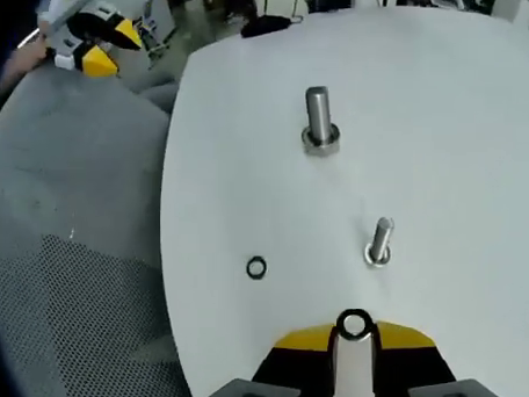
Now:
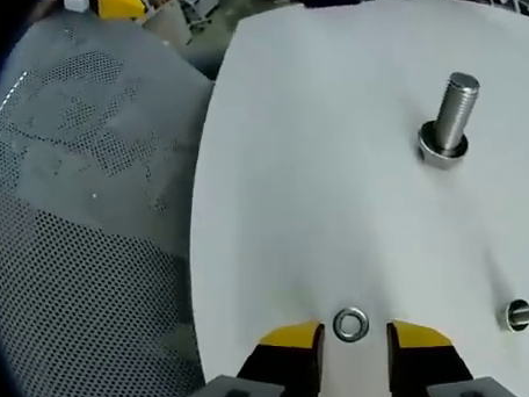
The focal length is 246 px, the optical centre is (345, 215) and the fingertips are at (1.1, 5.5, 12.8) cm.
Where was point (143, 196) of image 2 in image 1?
[122, 217]
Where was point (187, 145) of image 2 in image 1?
[153, 173]
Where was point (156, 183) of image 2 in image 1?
[130, 206]
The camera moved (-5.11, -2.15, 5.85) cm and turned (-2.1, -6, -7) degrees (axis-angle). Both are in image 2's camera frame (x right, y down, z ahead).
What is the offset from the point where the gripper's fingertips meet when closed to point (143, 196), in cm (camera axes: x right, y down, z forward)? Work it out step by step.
Match in image 1: (122, 217)
Lens distortion: too large to triangulate
Depth ≈ 17.2 cm
Right of the camera ≈ -19.0 cm
Down from the camera ≈ -1.7 cm
From the fingertips = (right, down, depth) − fingertips = (-19.0, -1.7, 17.2) − (1.1, 5.5, 12.8) = (-20.1, -7.2, 4.4) cm
Would closing now pinch that exact spot? no
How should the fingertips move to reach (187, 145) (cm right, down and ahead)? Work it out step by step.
Match in image 1: (153, 173)
Lens distortion: too large to triangulate
Depth ≈ 20.8 cm
Right of the camera ≈ -16.4 cm
Down from the camera ≈ -7.2 cm
From the fingertips = (right, down, depth) − fingertips = (-16.4, -7.2, 20.8) − (1.1, 5.5, 12.8) = (-17.5, -12.7, 8.0) cm
Would closing now pinch that exact spot? no
